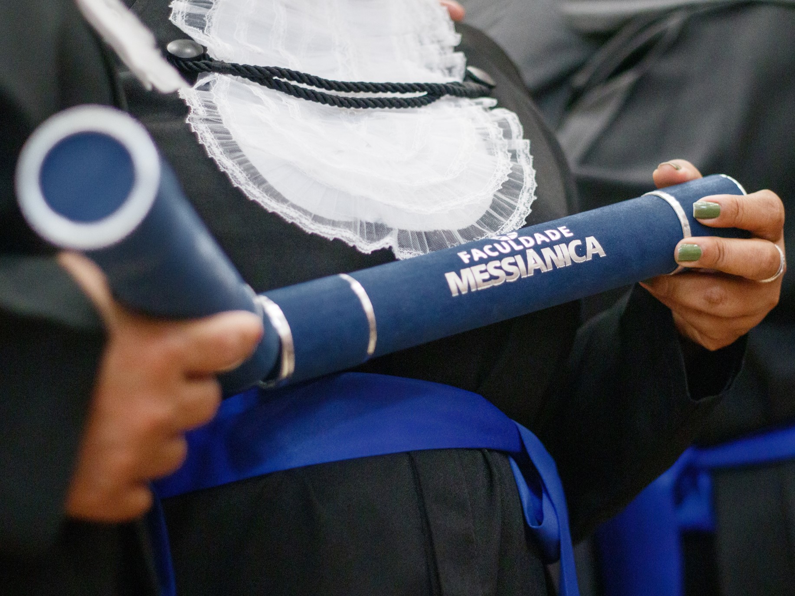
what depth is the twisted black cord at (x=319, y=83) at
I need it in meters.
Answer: Roughly 0.565 m
